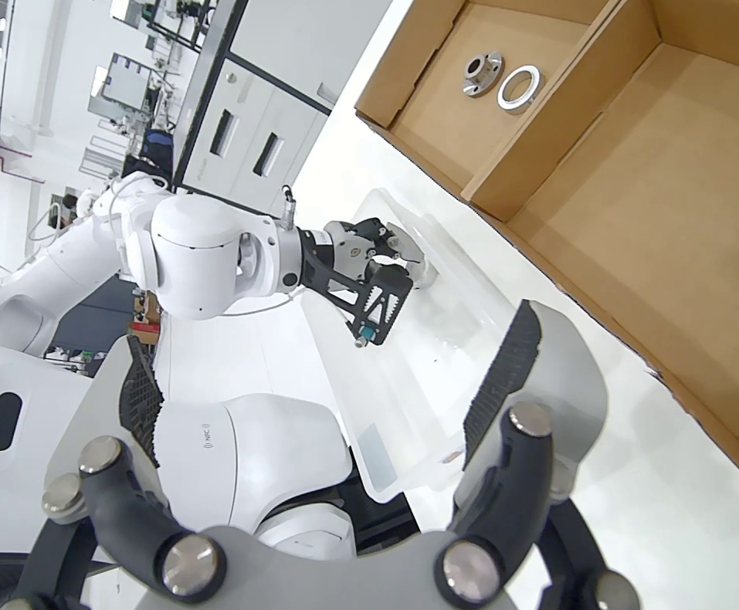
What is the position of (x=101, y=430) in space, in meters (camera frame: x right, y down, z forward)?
(-0.064, 0.030, 0.080)

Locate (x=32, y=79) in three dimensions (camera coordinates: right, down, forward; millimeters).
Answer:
(-4474, -3031, 4340)

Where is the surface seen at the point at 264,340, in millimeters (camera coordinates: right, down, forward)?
(-827, 266, 2720)

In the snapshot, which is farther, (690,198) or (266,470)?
(266,470)

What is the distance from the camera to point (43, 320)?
46.9cm

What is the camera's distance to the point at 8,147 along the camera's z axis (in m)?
4.779

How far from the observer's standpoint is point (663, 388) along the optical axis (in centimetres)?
28.0

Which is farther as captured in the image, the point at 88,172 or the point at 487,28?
the point at 88,172

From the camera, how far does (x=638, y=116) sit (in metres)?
0.332

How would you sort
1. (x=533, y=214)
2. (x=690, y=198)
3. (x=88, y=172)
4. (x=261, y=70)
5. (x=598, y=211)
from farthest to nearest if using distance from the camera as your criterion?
(x=88, y=172) > (x=261, y=70) > (x=533, y=214) > (x=598, y=211) > (x=690, y=198)

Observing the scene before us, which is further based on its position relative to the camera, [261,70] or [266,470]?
[261,70]

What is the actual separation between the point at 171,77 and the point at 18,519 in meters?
5.358

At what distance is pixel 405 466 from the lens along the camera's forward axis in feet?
1.470

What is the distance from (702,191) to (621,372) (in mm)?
151

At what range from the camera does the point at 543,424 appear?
0.077 m

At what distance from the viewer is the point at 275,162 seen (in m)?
1.026

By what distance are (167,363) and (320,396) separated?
117.87 inches

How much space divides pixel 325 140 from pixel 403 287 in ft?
2.025

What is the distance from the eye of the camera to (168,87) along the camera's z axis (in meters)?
4.225

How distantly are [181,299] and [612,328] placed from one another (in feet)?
1.172

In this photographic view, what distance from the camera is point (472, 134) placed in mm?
479

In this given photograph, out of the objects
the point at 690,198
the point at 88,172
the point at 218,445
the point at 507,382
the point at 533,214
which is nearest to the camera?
the point at 507,382

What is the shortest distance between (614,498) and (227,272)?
0.371 m
